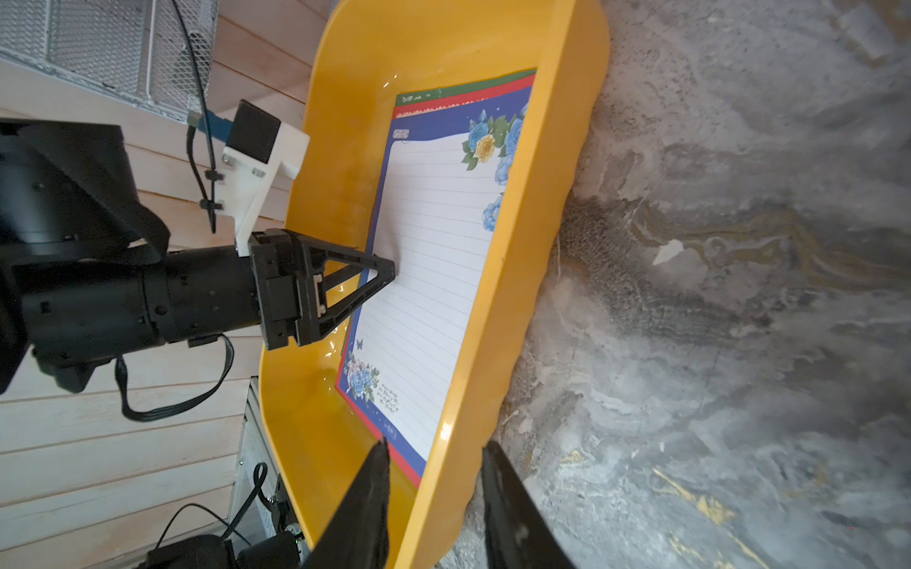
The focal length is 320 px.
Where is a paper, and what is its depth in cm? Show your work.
Location: (457, 127)
Endpoints: (379, 435), (466, 85)
Size in pixels = sqrt((466 - 379)^2 + (435 - 85)^2) = 361 px
Actual size ≈ 26.4 cm
Depth = focal length * actual size / size in pixels = 320 * 26.4 / 361 = 23.4 cm
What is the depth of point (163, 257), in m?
0.182
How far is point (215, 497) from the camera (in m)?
0.595
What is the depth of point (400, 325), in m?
0.260
